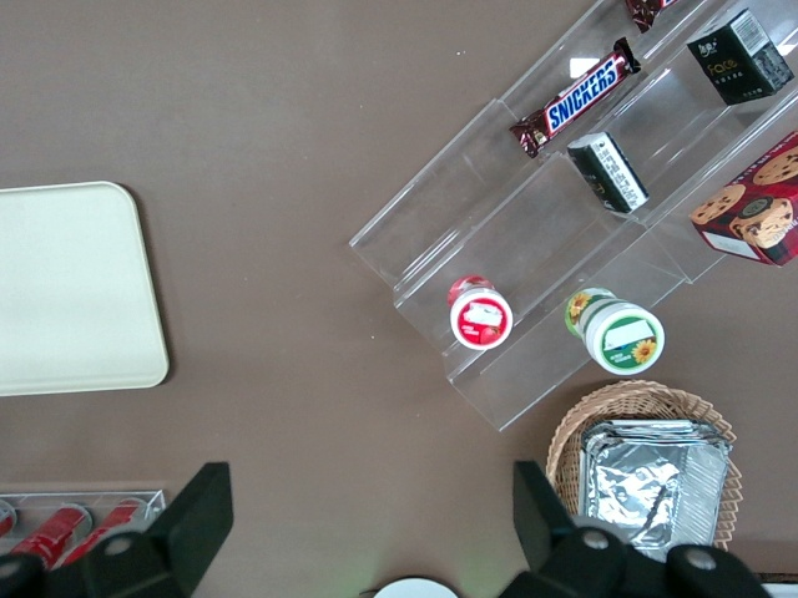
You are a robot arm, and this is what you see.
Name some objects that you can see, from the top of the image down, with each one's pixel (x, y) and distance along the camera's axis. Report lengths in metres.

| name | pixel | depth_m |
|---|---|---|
| chocolate bar | [539, 127] | 0.486 |
| small black box | [601, 162] | 0.416 |
| clear plastic bin | [535, 229] | 0.581 |
| white red container | [480, 318] | 0.387 |
| round wicker basket | [635, 399] | 0.621 |

